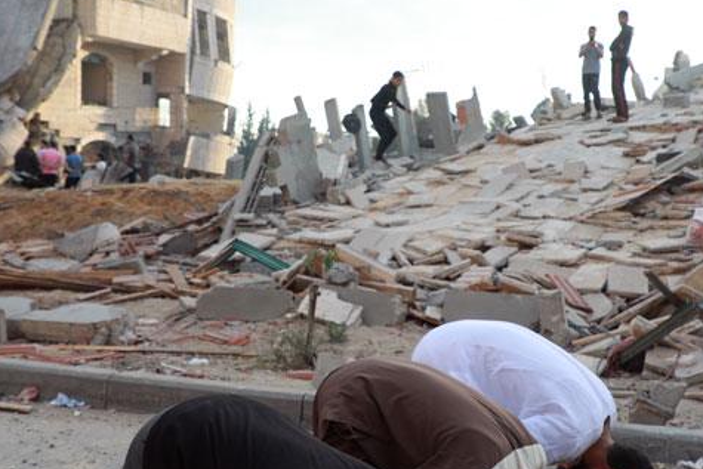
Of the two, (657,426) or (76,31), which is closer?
(657,426)

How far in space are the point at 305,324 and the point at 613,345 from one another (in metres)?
2.72

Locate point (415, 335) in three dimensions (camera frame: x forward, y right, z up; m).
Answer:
(8.88, 0.58, -0.91)

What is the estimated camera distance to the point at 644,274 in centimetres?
974

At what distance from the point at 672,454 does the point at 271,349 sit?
151 inches

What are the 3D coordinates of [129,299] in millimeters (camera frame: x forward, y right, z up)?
(10460, -2308, -688)

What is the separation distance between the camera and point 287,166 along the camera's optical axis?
16006mm

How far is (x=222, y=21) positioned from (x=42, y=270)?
30.6m

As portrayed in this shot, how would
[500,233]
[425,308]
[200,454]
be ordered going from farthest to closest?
[500,233] > [425,308] > [200,454]

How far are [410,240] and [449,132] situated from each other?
890cm

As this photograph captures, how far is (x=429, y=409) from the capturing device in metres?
3.63

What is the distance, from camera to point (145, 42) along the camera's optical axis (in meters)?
35.3

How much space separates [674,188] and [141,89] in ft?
86.5

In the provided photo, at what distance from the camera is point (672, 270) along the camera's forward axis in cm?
1017

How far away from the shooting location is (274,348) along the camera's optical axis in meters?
8.06

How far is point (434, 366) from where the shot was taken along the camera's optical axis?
4.50 m

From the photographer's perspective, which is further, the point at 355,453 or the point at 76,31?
the point at 76,31

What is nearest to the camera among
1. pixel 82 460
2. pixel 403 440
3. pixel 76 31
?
pixel 403 440

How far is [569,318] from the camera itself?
9131 mm

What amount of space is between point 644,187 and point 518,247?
3.01 meters

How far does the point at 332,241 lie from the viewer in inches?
490

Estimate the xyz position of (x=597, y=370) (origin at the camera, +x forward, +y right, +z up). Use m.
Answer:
(7.59, 1.92, -1.06)

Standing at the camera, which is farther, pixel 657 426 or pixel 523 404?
pixel 657 426
